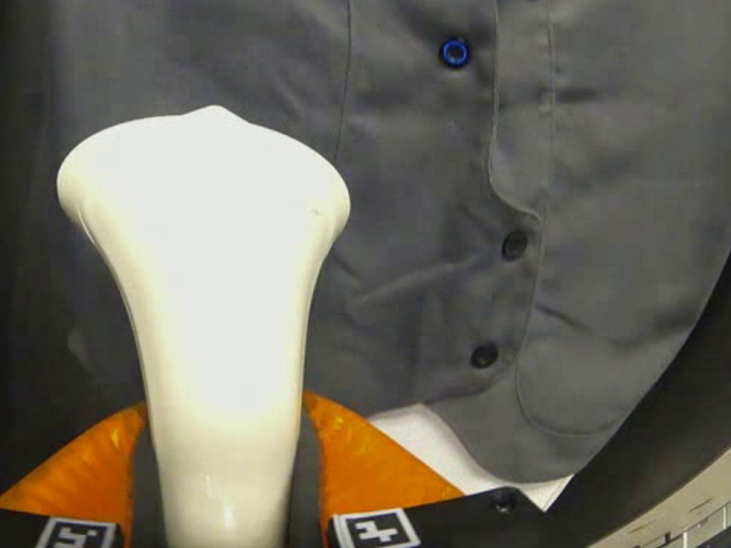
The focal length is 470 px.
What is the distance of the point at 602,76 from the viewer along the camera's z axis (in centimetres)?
20.7

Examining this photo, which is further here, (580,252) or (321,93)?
(580,252)

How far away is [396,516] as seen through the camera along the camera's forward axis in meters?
0.080

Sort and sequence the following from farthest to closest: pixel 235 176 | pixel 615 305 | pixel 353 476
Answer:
pixel 615 305
pixel 235 176
pixel 353 476

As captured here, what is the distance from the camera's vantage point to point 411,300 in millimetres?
249

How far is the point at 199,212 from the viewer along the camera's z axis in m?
0.121

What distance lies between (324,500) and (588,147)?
8.70 inches

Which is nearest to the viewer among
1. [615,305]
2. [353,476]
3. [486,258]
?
[353,476]

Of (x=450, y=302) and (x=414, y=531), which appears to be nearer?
(x=414, y=531)

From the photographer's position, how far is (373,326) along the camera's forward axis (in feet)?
0.839

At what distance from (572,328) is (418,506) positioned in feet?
0.764

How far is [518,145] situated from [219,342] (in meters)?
0.177

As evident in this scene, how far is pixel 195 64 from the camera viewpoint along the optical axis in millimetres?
184

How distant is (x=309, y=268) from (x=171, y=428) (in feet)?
0.208

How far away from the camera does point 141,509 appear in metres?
0.079

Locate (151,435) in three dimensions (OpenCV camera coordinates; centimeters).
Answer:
(-5.2, 5.1, 11.0)

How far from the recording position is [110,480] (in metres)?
0.086

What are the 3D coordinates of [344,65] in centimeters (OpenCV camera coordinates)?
(-0.5, -10.6, 19.5)

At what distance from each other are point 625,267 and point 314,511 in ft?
0.817

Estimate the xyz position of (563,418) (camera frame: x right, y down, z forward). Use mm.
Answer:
(150, 122, 312)

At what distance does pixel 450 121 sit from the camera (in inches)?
8.29

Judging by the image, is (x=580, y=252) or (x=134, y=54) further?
(x=580, y=252)

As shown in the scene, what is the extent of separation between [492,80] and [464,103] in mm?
19
